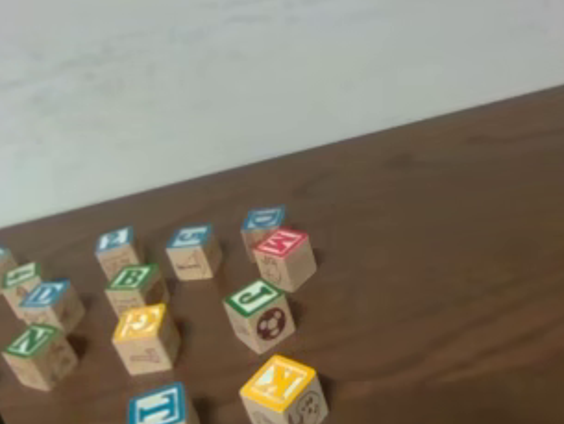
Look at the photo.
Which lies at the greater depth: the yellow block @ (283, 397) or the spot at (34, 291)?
the spot at (34, 291)

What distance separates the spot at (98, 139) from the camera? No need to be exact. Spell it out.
sixty-two centimetres

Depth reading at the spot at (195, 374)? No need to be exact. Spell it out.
thirty-seven centimetres

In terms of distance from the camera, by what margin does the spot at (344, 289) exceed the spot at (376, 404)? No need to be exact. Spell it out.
nine centimetres

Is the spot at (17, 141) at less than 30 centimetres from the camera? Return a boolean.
false

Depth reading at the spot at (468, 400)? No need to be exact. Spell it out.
thirty centimetres

